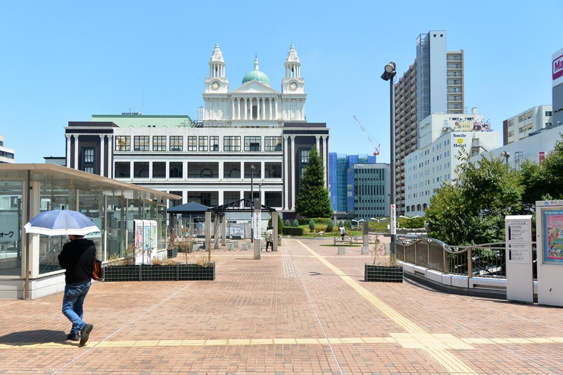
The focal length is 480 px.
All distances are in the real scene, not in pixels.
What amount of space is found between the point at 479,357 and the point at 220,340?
11.8ft

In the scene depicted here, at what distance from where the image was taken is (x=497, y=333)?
25.4 feet

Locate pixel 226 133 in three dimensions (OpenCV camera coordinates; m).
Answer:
(-8.92, -8.64, 77.38)

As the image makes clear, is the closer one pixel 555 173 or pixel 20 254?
pixel 20 254

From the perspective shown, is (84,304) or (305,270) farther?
(305,270)

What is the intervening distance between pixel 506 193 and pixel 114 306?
42.2 ft

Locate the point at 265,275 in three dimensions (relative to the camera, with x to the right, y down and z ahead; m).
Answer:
(-0.54, 2.94, 16.09)

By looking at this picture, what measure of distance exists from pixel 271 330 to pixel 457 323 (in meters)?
3.30

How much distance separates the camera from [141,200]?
65.9 ft

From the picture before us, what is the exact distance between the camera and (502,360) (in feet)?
20.4

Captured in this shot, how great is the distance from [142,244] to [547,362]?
12.4 metres

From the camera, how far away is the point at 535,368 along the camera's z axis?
5.88 m

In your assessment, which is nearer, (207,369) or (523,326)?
(207,369)

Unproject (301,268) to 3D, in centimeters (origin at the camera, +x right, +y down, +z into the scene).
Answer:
(79, 314, 1872)

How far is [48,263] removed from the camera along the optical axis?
1191cm

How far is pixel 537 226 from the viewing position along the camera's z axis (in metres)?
10.7

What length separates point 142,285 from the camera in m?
13.4

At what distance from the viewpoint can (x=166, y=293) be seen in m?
11.7

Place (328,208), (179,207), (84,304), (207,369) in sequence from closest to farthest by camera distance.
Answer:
(207,369), (84,304), (179,207), (328,208)

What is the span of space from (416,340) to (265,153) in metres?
70.1

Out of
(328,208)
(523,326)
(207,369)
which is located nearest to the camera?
(207,369)

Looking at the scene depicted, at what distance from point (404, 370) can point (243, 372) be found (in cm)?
193

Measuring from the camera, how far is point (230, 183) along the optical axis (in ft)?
250
